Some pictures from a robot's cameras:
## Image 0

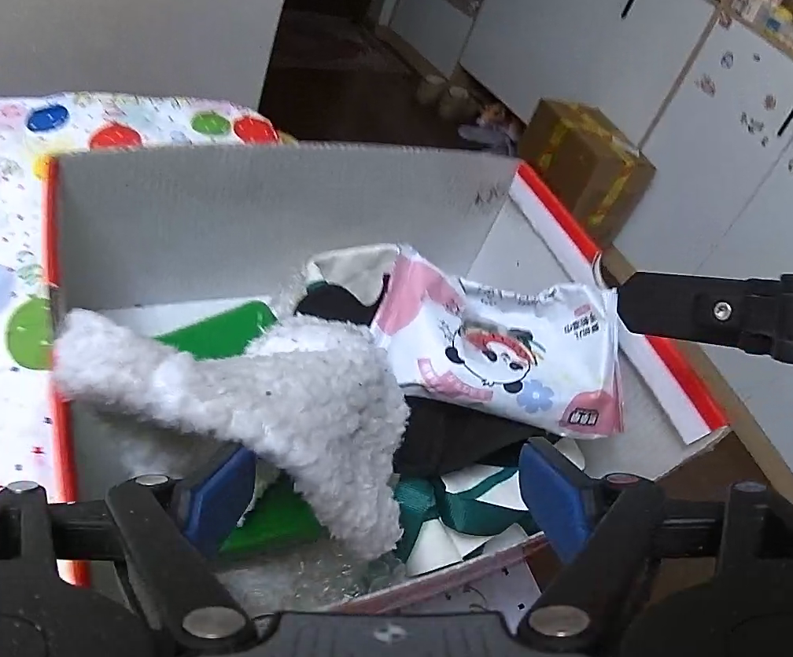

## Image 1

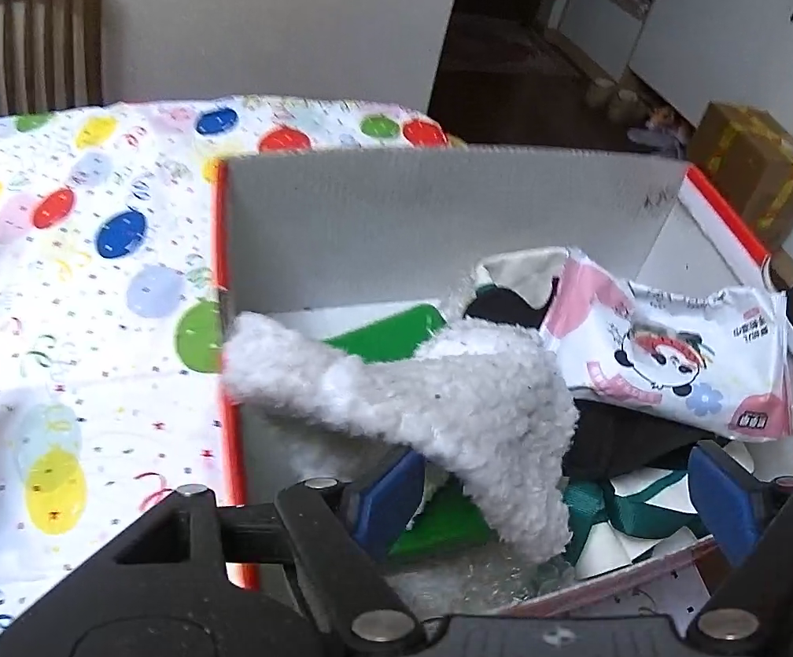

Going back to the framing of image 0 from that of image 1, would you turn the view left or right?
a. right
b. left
a
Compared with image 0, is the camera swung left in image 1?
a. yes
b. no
a
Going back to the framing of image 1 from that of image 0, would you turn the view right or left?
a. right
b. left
b
